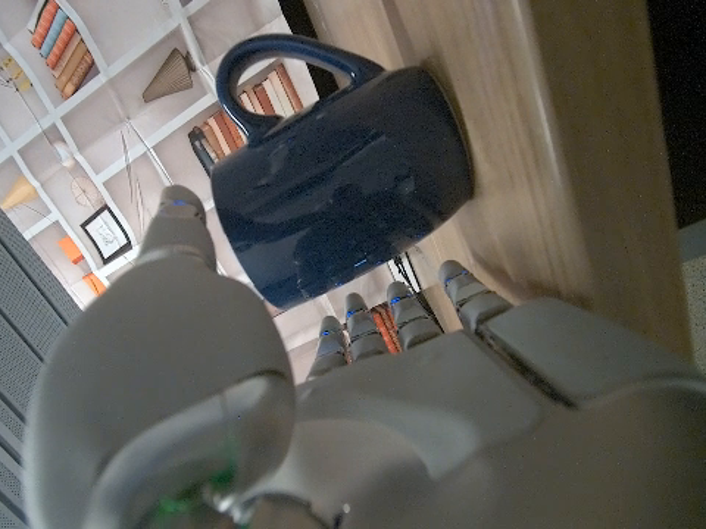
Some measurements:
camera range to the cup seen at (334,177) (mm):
114
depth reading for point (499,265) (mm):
167
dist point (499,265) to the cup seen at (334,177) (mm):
96
